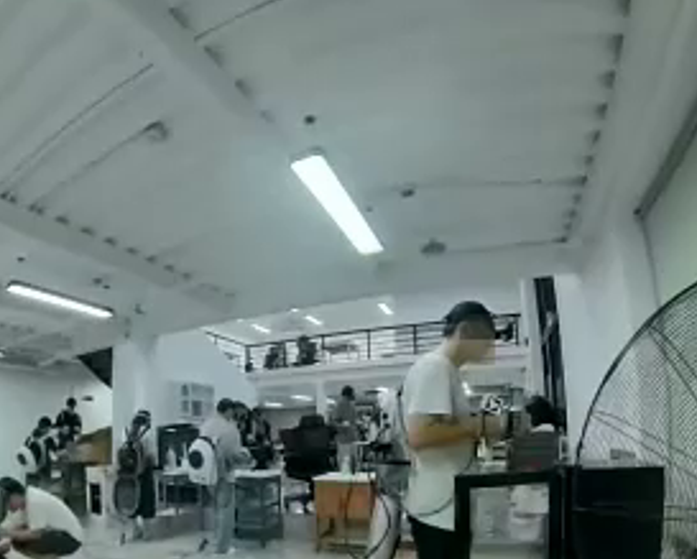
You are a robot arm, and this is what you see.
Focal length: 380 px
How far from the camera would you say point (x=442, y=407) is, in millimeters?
about 1251 mm
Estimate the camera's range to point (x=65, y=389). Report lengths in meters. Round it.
about 4.92 m
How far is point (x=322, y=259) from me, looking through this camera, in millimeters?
about 3957 mm
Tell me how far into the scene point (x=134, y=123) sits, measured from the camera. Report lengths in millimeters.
about 2116 mm
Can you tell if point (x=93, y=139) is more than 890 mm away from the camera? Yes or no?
yes
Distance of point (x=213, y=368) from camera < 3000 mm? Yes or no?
no
